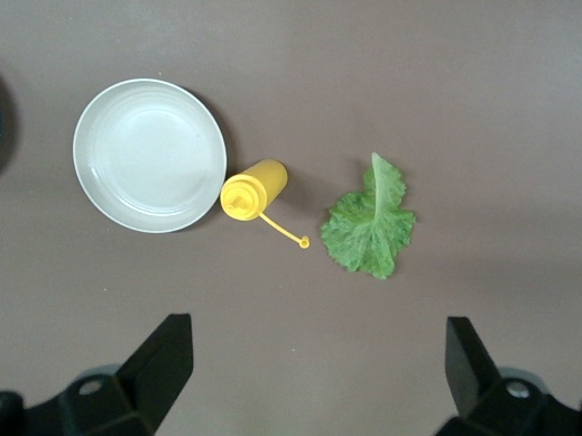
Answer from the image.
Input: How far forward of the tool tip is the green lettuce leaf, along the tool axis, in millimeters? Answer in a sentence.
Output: Measured along the approach axis, the fingertips are short of the green lettuce leaf by 393 millimeters.
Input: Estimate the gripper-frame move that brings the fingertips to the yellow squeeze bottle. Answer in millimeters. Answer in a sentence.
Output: Relative to the jaws and in their own frame, the yellow squeeze bottle is 85 millimeters left, 9 millimeters up and 265 millimeters forward.
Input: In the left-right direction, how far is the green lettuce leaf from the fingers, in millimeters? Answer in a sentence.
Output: I need to move sideways to line up with the green lettuce leaf, and the move is 35 millimeters right.
